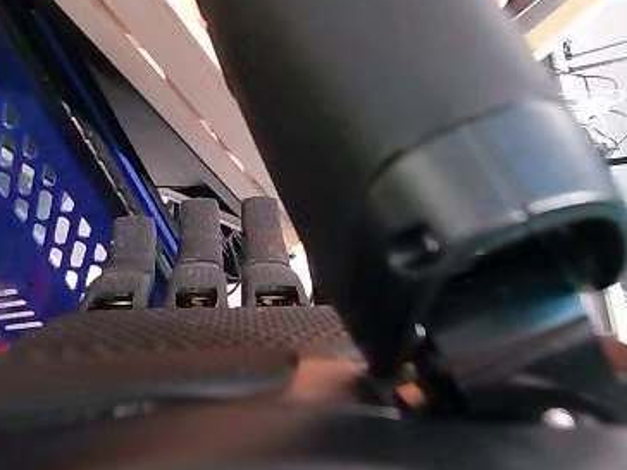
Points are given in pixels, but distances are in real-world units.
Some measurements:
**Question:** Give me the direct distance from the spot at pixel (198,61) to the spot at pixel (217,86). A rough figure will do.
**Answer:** 2 centimeters

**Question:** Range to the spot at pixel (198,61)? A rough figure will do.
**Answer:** 28 centimeters

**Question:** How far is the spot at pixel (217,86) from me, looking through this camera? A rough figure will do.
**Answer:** 30 centimeters

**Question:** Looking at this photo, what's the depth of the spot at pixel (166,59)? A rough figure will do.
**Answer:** 29 centimeters

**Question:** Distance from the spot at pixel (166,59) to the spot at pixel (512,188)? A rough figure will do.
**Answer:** 28 centimeters

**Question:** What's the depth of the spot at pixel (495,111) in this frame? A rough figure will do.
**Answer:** 5 centimeters

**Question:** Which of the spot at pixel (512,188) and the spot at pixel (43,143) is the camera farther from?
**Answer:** The spot at pixel (43,143)

